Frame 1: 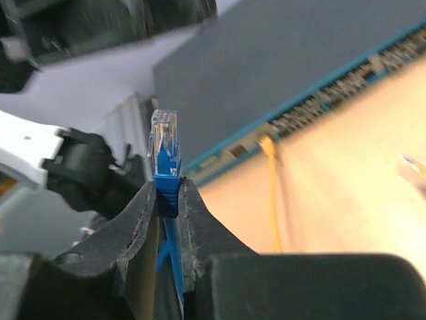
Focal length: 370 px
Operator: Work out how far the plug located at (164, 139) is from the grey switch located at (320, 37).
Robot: About 35.2cm.
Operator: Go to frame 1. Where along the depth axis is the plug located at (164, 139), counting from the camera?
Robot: About 13.5cm.
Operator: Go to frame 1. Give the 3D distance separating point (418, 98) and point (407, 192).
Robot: About 10.1cm.
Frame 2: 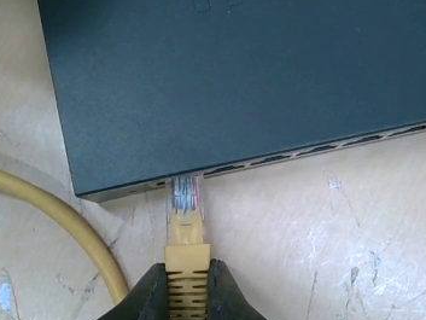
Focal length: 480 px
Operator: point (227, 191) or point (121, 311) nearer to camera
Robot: Point (121, 311).
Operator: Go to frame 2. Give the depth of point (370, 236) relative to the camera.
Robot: About 15.2cm.
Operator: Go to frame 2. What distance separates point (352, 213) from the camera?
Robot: About 15.3cm.
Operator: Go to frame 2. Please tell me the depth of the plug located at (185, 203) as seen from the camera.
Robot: About 13.7cm.
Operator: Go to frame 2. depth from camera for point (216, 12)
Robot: About 13.5cm.
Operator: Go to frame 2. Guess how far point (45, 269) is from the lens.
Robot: About 15.0cm.
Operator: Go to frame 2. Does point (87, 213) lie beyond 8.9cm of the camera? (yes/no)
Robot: Yes.
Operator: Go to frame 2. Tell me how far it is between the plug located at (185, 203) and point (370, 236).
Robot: About 6.2cm.
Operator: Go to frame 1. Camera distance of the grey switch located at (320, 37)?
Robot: About 42.8cm.
